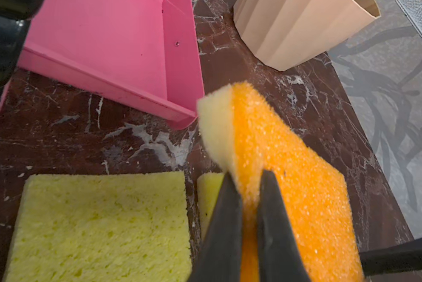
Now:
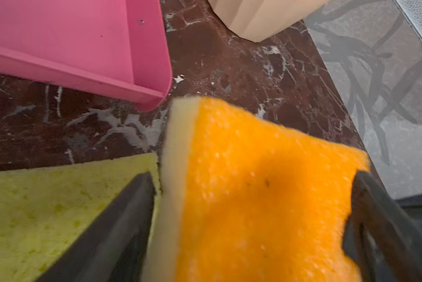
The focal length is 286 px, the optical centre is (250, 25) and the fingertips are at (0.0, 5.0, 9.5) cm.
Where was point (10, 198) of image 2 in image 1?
[54, 201]
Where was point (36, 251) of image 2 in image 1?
[73, 255]
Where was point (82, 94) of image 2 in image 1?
[120, 109]
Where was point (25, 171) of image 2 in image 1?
[68, 177]
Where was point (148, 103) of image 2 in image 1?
[180, 121]
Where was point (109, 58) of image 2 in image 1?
[146, 75]
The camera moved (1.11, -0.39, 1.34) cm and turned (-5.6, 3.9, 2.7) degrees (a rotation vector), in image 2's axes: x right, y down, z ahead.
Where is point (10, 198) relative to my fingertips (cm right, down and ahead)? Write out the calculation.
In image 1: (54, 201)
Lens distortion: small
Without the rotation = (54, 201) rotated by (5.6, -3.9, -2.7) degrees = (44, 181)
Shift in x = 44 − 10 = 34 px
Pixels from centre = 44 − 250 = -206 px
Depth = (focal length × move right − pixels from centre × move ahead) ÷ shift = (286 × 1.11 − (-206) × 1.34) ÷ 34 = (317.46 − (-276.04)) ÷ 34 = 593.5 ÷ 34 = 17.5 cm
Right of the camera ≈ -14.7 cm
Down from the camera ≈ 10.0 cm
Offset = (right, down, depth) − fingertips = (-14.7, 10.0, 17.5) − (0.0, 5.0, 9.5) = (-14.7, 5.0, 8.0) cm
Between the fingers? no
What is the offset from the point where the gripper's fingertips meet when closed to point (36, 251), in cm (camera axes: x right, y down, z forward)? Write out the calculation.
In image 1: (73, 255)
Lens distortion: small
Without the rotation = (73, 255) rotated by (5.6, -3.9, -2.7) degrees = (69, 229)
Shift in x = 69 − 36 = 33 px
Pixels from centre = 69 − 250 = -181 px
Depth = (focal length × move right − pixels from centre × move ahead) ÷ shift = (286 × 1.11 − (-181) × 1.34) ÷ 33 = (317.46 − (-242.54)) ÷ 33 = 560 ÷ 33 = 17.0 cm
Right of the camera ≈ -12.7 cm
Down from the camera ≈ 12.6 cm
Offset = (right, down, depth) − fingertips = (-12.7, 12.6, 17.0) − (0.0, 5.0, 9.5) = (-12.7, 7.6, 7.5) cm
Between the fingers? no
